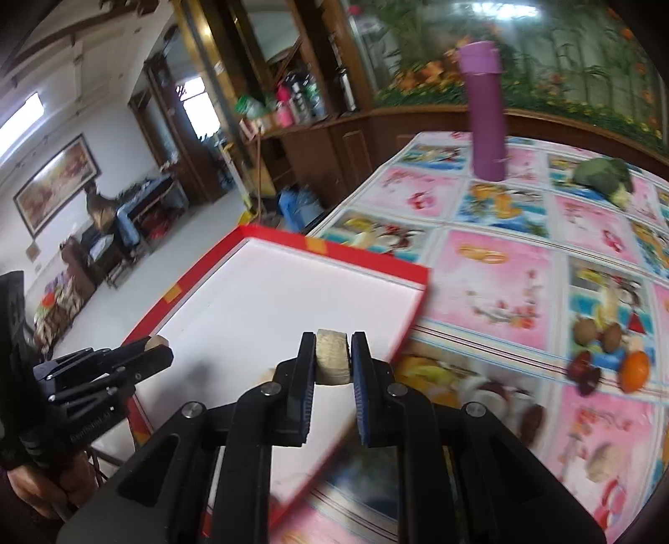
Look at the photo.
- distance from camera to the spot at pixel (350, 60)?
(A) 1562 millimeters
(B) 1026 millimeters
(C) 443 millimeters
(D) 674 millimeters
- (B)
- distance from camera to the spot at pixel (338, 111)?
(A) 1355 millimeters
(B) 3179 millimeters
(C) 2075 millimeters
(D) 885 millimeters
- (A)
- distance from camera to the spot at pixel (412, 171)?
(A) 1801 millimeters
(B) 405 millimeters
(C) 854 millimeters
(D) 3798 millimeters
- (B)
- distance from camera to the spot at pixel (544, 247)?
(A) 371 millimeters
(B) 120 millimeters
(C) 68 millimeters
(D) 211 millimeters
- (D)
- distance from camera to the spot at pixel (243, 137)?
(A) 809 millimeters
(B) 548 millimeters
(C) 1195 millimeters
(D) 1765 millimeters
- (D)
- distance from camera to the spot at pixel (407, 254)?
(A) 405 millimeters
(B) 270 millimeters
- (B)
